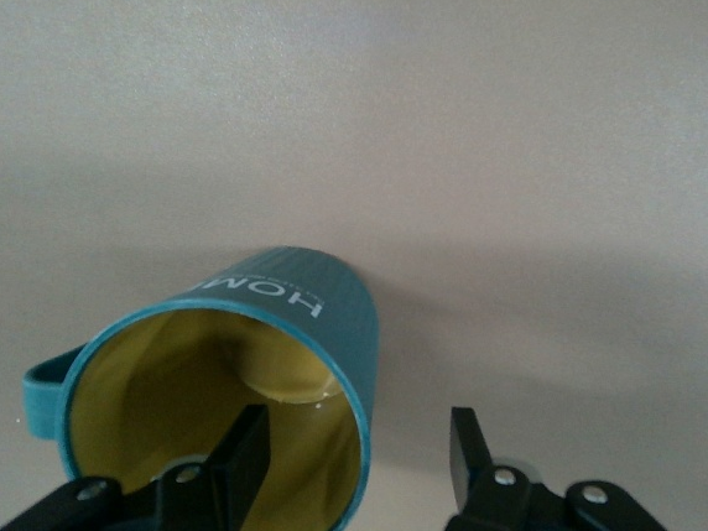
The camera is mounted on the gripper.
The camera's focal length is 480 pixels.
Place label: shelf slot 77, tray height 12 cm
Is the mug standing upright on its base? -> No, the mug is lying on its side.
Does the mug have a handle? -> Yes, the mug has a handle.
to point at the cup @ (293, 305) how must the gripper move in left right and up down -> left: 1.7 centimeters, up: 5.0 centimeters
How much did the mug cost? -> I can't tell the mug's price from the photo.
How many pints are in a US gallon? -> 8 pints
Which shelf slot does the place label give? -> The label gives shelf slot 77.
